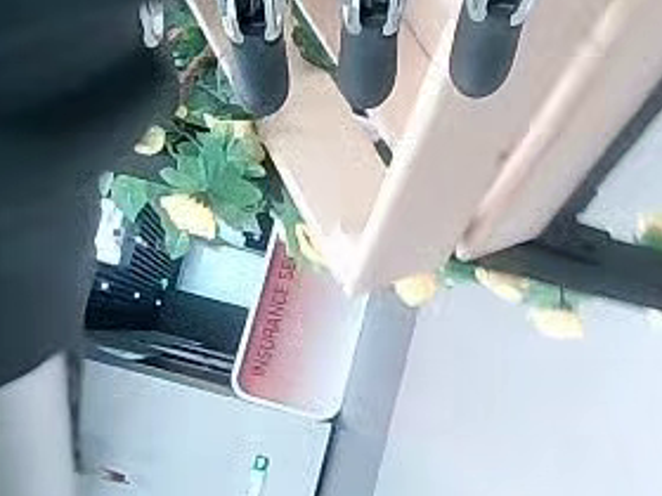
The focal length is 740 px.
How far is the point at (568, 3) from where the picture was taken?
about 18.0 centimetres
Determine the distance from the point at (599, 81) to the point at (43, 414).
about 16.8 centimetres
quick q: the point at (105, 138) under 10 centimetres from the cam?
yes
